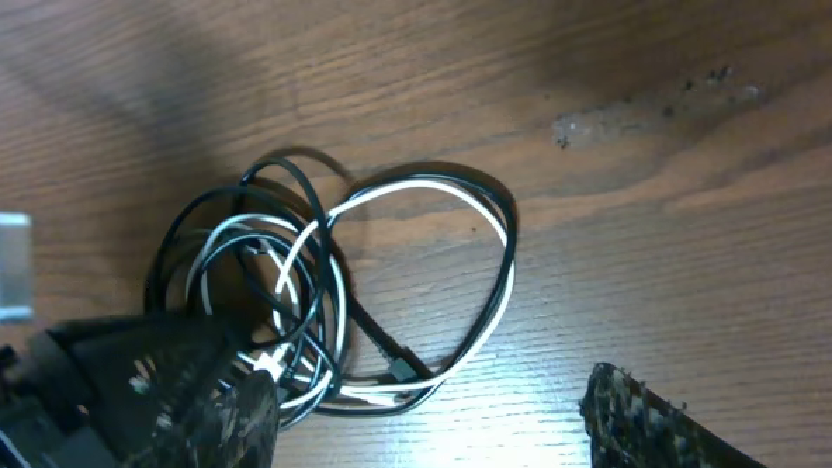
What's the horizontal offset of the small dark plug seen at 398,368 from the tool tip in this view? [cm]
1.4 cm left.
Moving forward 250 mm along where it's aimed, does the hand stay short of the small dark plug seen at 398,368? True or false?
False.
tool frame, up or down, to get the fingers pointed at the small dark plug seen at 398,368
Down.
